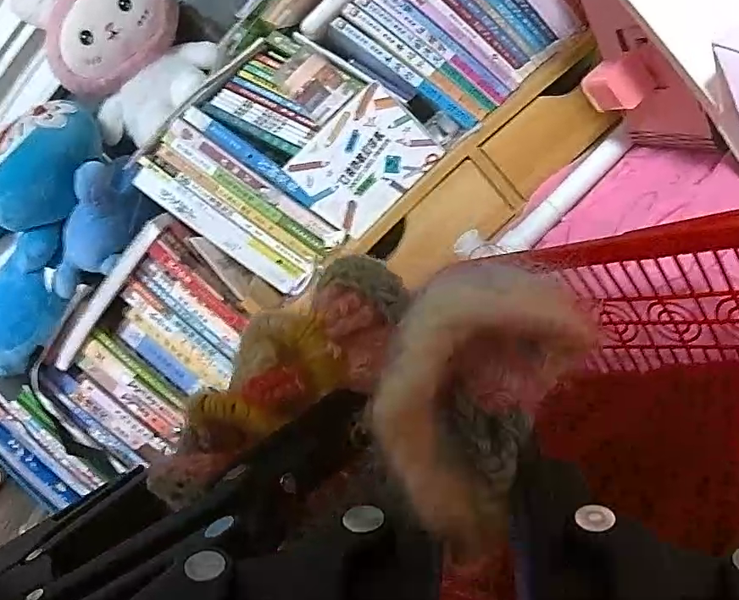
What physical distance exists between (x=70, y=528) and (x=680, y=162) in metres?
0.405

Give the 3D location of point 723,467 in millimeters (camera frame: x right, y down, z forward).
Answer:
(128, 65, 153)

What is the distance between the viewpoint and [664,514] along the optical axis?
16.1cm

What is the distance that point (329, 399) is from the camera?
0.146 m

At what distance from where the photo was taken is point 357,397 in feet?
0.479

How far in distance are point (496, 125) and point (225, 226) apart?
0.283 metres

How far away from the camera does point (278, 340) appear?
0.512ft

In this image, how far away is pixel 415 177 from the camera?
455mm

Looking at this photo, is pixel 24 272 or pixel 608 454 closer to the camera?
pixel 608 454

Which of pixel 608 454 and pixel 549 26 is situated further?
pixel 549 26

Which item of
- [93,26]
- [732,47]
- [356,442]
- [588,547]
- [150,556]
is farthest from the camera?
[93,26]

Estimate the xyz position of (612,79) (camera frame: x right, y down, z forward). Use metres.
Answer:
(0.157, -0.149, 0.296)

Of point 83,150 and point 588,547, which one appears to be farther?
point 83,150

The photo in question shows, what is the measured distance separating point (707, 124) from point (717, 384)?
195 millimetres

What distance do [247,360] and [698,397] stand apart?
0.573 ft

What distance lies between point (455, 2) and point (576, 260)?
36.3 centimetres

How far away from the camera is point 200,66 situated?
518mm

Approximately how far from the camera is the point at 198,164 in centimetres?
49.1

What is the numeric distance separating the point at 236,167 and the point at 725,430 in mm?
466

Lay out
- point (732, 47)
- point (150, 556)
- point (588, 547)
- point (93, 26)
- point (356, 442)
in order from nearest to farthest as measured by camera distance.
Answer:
point (588, 547) < point (150, 556) < point (356, 442) < point (732, 47) < point (93, 26)

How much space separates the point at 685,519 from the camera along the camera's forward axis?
0.153m

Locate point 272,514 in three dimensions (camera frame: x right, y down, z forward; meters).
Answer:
(-0.024, 0.048, 0.110)

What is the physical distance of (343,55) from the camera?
44.7 cm
